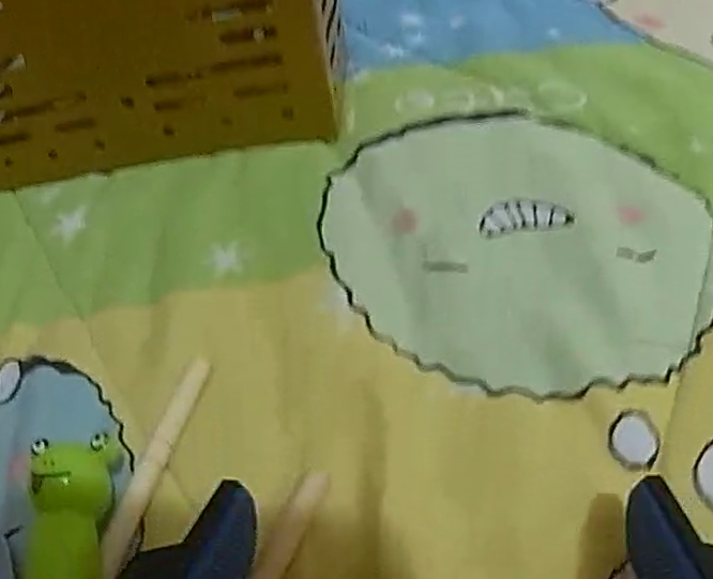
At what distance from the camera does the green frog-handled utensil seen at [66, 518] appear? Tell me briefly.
Maybe 0.119 m.
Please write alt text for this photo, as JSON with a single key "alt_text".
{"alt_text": "Dark gripper tips above a colourful cartoon-print cloth, with a brown slotted box at the top left and a green frog figure and pale sticks at the lower left."}
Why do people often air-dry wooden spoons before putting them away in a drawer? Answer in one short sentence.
Letting them dry fully helps prevent mould and cracking.
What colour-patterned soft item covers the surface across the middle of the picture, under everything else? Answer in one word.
Cloth
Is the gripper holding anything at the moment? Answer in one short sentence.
No, the gripper's jaws are open with nothing held between them.
